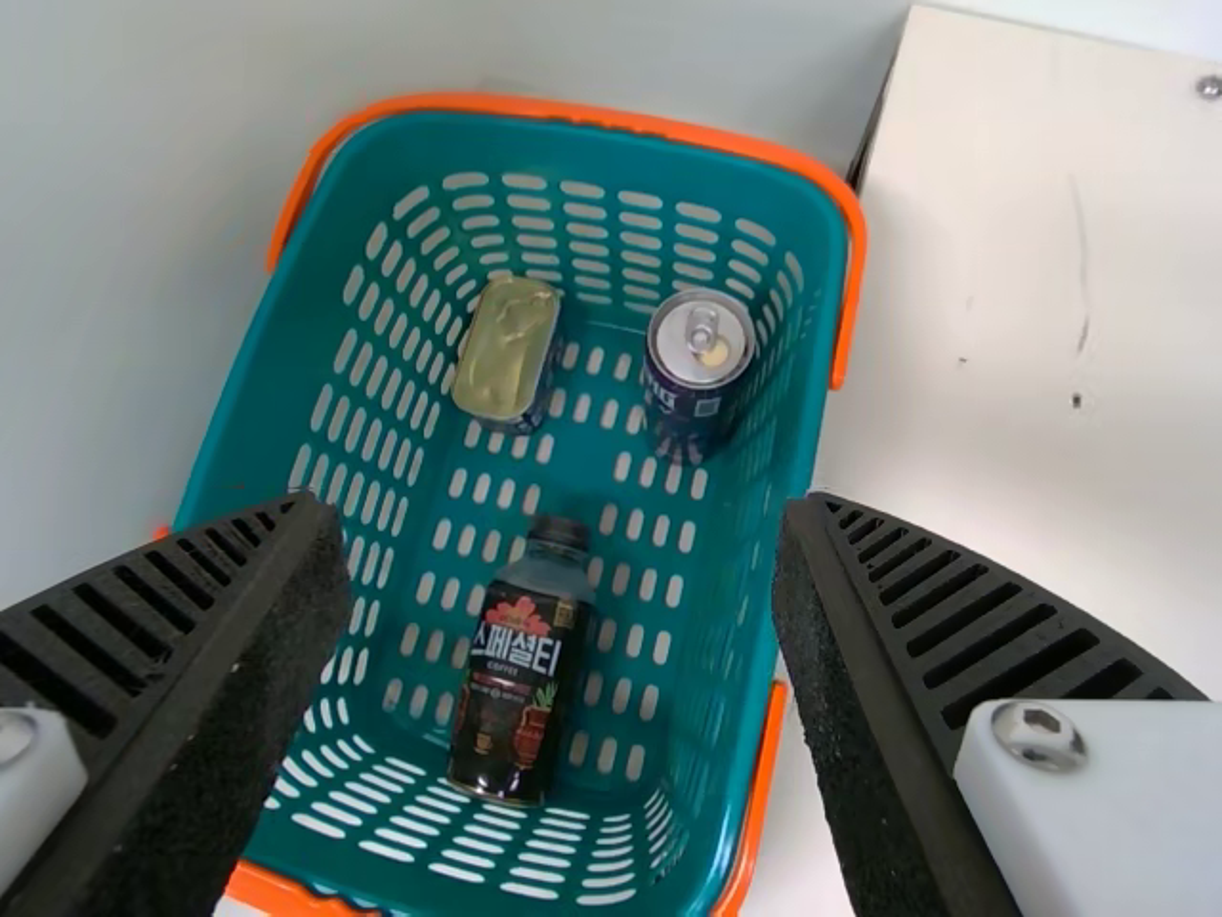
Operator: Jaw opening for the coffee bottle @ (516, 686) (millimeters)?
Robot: 61
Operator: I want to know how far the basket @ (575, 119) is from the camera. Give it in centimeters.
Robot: 37.9
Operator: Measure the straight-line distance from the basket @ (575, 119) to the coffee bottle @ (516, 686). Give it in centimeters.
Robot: 30.4
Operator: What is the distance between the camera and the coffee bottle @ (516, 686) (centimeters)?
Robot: 41.3
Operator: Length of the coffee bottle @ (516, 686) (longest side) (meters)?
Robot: 0.158
